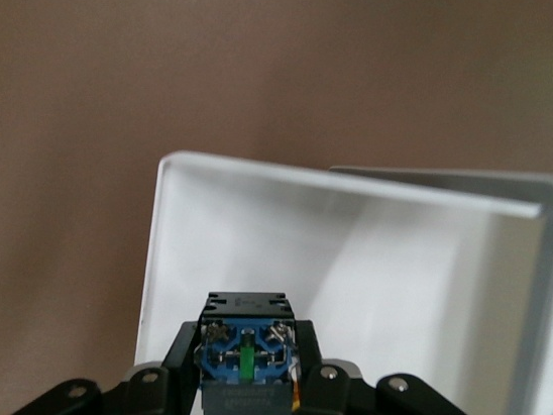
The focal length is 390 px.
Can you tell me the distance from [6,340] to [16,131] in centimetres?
19.8

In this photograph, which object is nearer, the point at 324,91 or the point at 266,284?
the point at 266,284

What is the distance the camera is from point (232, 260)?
0.199m

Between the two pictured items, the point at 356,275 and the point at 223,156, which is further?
the point at 223,156

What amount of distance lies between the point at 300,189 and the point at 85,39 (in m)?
0.288

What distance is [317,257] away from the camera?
0.679ft

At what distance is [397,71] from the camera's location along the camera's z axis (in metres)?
0.424

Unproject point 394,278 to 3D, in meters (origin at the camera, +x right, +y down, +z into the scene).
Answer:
(0.064, 0.038, 0.213)

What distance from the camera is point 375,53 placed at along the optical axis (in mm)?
416

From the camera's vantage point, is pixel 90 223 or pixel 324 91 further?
pixel 324 91

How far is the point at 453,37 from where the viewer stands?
17.04 inches

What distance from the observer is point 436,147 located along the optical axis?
0.446m

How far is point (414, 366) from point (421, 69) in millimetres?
329

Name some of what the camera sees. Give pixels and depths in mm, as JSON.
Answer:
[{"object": "button", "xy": [247, 359], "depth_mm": 130}]

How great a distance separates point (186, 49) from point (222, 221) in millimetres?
250

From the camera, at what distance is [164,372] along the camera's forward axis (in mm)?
119

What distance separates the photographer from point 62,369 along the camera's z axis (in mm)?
383

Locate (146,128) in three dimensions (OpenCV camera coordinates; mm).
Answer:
(-126, -77, 376)
